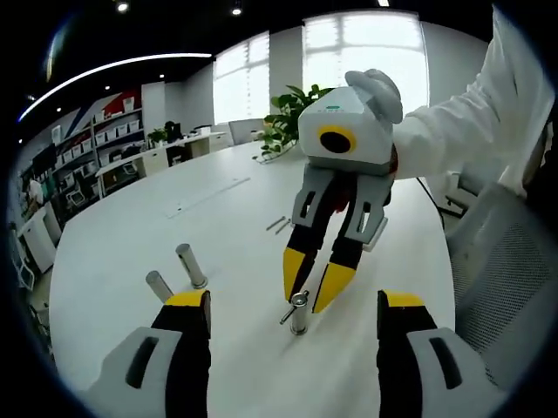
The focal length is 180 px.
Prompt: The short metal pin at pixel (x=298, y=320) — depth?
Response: approx. 15.4 centimetres

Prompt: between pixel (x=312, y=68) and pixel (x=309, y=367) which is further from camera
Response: pixel (x=312, y=68)

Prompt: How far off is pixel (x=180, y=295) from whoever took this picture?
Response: approx. 8.4 centimetres

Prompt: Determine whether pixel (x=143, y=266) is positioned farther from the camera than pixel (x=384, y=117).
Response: yep

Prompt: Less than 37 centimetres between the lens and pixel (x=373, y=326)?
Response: yep

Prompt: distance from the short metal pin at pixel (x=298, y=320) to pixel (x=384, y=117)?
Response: approx. 18.9 centimetres

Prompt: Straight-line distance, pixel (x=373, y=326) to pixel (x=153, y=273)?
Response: approx. 25.1 centimetres

